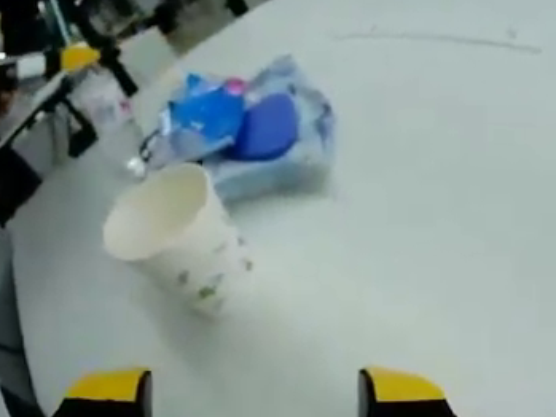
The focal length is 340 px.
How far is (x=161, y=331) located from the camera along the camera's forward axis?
0.21 m

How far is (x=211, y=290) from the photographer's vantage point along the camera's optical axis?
178 millimetres

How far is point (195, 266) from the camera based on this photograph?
161 millimetres

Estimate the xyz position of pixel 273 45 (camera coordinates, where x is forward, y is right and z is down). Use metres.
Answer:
(0.529, -0.003, -0.278)

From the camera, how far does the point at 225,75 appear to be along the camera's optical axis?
1.691 feet

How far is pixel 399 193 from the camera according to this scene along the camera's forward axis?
21.7cm

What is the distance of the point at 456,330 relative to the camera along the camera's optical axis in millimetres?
143

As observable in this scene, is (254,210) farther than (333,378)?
Yes

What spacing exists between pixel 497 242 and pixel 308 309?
11.8 cm

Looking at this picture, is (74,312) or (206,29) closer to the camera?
(74,312)

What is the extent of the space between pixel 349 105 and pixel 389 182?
116mm

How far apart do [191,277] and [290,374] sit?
7.3 centimetres

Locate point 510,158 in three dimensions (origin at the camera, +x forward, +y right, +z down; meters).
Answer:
(0.195, 0.164, -0.036)

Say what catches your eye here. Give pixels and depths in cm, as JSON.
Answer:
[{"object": "bottle", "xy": [102, 99], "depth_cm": 31.9}, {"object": "packet", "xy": [260, 123], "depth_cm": 32.7}, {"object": "white table", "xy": [515, 167], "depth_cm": 18.8}, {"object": "paper cup", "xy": [177, 236], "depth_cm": 14.7}]

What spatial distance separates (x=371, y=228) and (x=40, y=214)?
21.58 inches

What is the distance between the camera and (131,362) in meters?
0.20

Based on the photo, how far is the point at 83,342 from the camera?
0.23m

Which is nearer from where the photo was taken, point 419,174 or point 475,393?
point 475,393
